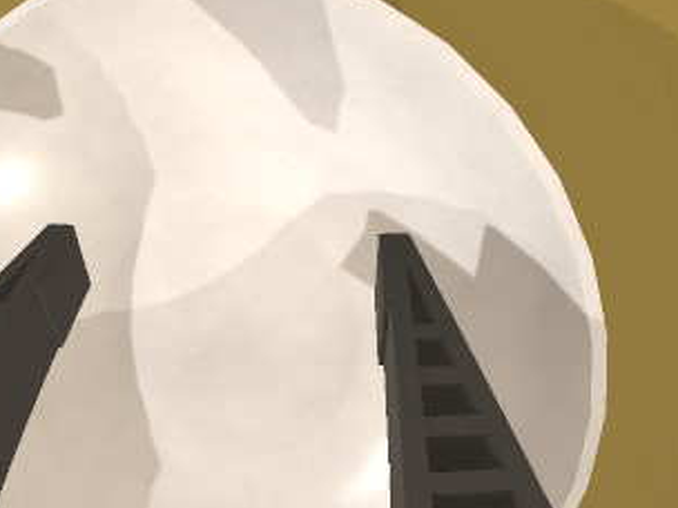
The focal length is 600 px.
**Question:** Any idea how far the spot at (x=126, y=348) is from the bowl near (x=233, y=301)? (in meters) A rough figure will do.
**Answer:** 0.04m.

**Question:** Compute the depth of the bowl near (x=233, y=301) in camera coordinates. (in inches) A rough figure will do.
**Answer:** 6in.

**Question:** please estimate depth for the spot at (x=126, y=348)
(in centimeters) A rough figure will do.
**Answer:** 17cm.

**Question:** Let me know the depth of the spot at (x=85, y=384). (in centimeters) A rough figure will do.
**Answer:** 17cm.

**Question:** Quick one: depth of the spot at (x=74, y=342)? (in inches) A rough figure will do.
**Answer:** 7in.

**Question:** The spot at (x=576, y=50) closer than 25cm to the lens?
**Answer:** Yes.

